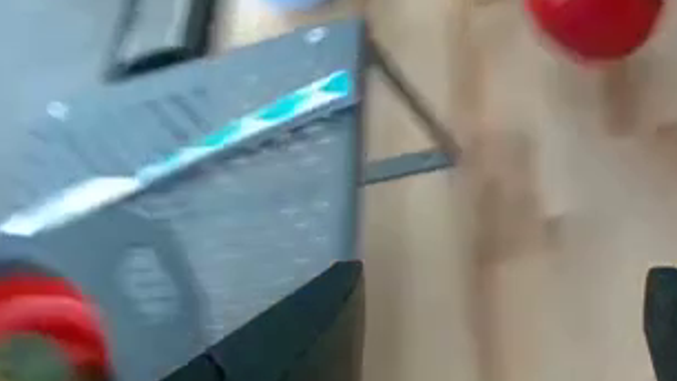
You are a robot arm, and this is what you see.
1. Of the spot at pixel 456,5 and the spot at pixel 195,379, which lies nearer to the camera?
the spot at pixel 195,379
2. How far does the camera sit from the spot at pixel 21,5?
2690 mm
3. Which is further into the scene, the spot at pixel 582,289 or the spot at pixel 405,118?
the spot at pixel 405,118
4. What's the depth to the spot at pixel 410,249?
441 mm
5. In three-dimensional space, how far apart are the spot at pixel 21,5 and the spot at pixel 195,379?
2917 mm
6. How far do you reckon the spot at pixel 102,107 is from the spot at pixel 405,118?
189 mm
